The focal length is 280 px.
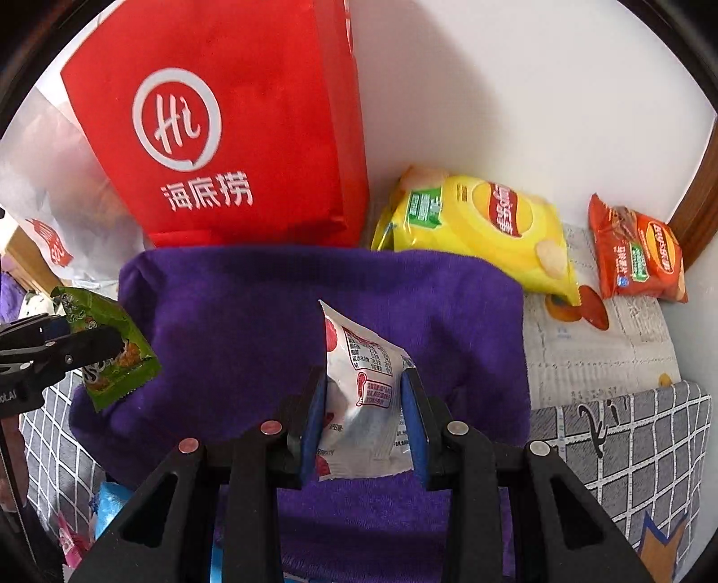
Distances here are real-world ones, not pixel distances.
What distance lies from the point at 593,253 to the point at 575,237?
1.20 inches

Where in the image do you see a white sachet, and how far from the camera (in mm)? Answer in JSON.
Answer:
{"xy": [359, 394], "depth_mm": 97}

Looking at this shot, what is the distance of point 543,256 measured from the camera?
7.63 inches

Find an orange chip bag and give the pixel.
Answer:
[638,252]

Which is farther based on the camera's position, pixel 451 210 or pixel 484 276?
pixel 451 210

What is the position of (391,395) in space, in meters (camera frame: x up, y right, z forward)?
(-0.037, 0.011, 0.110)

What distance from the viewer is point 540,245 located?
197mm

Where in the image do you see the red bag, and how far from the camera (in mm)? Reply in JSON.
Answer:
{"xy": [225, 135], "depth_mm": 133}

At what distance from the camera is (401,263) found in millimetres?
194

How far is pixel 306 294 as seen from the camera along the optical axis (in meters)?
0.211

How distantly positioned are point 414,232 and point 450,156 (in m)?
0.108

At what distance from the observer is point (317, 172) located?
15.3cm

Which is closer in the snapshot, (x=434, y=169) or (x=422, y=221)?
(x=422, y=221)

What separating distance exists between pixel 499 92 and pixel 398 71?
3.55 inches

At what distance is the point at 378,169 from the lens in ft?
0.844

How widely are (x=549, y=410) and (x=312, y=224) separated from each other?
0.212m

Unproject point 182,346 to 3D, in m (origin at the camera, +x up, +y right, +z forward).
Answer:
(-0.035, -0.152, 0.195)

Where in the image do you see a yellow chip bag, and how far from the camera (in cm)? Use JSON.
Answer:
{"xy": [483, 225], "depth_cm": 20.2}

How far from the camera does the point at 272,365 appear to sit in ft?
0.608

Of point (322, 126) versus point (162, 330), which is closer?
point (322, 126)

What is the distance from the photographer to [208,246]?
0.216m
